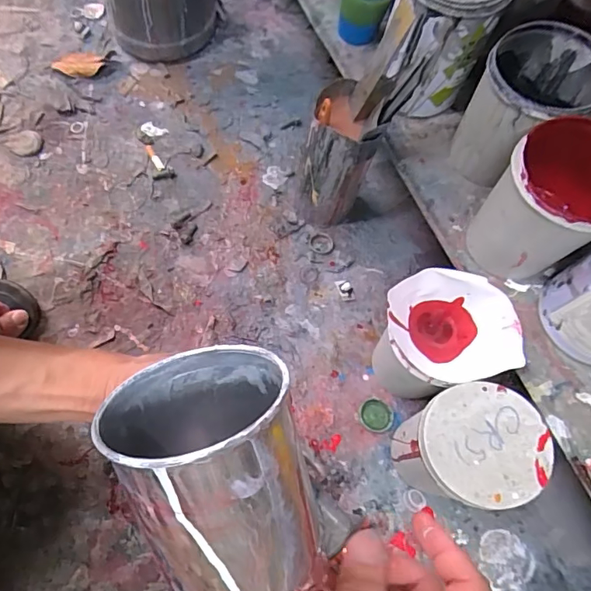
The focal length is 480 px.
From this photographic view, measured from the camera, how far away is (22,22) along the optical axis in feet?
2.589

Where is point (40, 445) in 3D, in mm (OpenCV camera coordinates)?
(-301, 177, 511)

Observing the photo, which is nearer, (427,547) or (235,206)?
(427,547)

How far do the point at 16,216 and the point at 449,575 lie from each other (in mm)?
660

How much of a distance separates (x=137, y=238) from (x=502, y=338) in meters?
0.460

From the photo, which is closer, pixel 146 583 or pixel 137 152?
pixel 146 583

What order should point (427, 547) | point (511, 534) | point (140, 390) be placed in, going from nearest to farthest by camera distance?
point (140, 390) → point (427, 547) → point (511, 534)

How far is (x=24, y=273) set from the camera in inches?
23.59

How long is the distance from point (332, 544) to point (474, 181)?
45.4 centimetres

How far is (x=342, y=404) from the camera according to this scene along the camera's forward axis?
584 mm

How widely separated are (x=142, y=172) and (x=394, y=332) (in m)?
0.431

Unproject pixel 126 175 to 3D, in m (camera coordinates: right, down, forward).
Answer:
(-0.251, -0.174, 0.685)

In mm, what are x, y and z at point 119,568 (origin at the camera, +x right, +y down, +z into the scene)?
(-191, 297, 470)

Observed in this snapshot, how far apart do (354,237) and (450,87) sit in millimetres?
203

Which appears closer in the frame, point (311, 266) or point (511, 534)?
point (511, 534)

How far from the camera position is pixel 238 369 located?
0.227 metres

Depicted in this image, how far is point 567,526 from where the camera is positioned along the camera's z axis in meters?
0.565

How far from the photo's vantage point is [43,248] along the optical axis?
2.030ft

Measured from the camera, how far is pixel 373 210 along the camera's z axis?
0.715m

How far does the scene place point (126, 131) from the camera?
0.715m

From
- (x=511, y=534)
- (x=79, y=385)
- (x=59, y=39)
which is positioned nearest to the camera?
(x=79, y=385)

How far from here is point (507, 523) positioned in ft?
1.819

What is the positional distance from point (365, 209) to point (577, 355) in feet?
1.059
